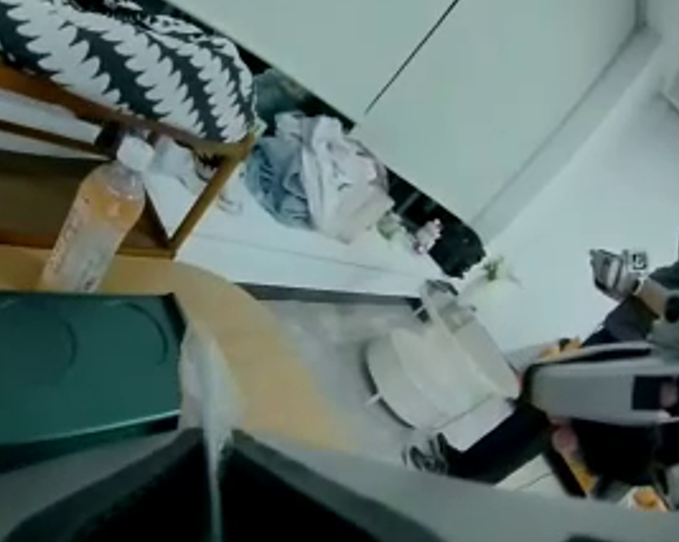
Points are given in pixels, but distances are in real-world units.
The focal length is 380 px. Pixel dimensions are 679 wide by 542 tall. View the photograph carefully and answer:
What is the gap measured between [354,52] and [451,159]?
1028 mm

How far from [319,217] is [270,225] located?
16.2cm

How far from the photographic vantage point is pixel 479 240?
265.7cm

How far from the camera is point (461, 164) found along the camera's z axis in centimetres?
210.4

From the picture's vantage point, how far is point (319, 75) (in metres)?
1.098

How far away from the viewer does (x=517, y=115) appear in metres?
2.087

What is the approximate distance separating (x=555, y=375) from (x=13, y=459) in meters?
0.373

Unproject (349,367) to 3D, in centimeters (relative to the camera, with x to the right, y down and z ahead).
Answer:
(5.5, 43.3, 175.9)

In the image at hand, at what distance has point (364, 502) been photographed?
0.222ft

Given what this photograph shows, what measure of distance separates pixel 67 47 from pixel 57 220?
329 mm

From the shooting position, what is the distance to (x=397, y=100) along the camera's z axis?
140.7 cm

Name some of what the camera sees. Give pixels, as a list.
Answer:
- clear plastic bottle [92,220]

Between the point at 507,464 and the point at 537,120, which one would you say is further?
the point at 537,120

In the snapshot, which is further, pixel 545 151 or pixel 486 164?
pixel 545 151

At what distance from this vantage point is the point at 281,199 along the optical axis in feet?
3.933

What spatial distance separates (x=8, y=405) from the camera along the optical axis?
209mm

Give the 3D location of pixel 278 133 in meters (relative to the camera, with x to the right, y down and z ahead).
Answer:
(-0.196, -0.480, 1.288)
